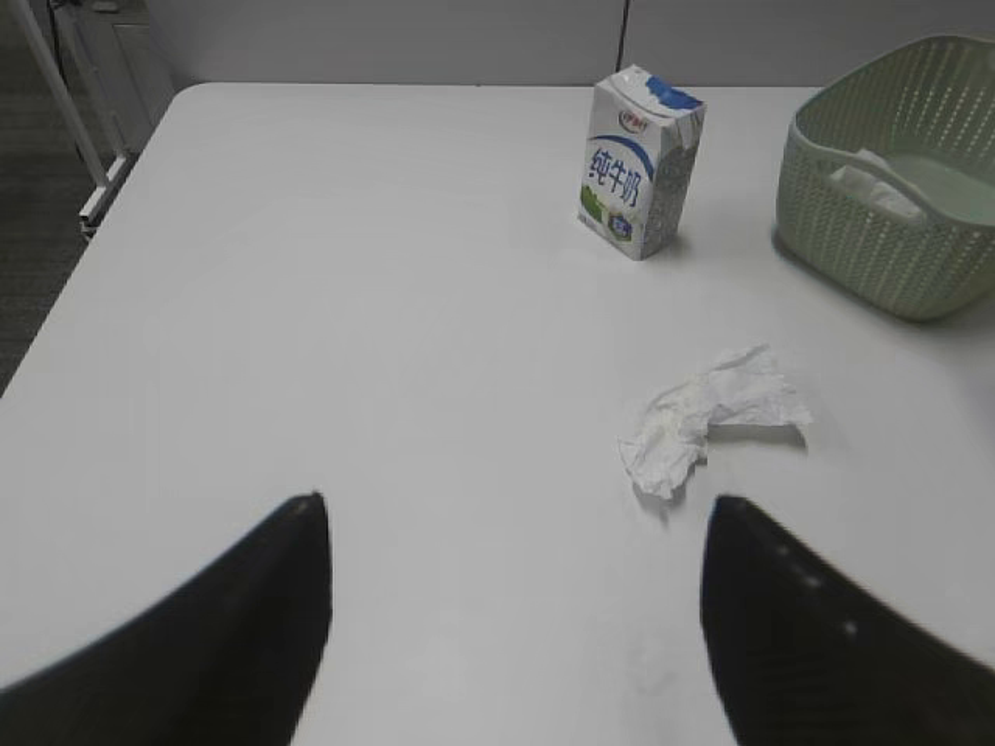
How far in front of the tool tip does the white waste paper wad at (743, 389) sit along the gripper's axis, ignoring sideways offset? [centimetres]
Counting only the direction the gripper points, the white waste paper wad at (743, 389) is ahead of the jaw tips by 29.5 centimetres.

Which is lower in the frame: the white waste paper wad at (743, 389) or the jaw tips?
The jaw tips are lower in the frame.

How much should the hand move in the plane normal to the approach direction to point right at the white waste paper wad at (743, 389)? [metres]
The alignment correction needed for the white waste paper wad at (743, 389) in the gripper's own frame is 0.132 metres to the right and 0.098 metres down.

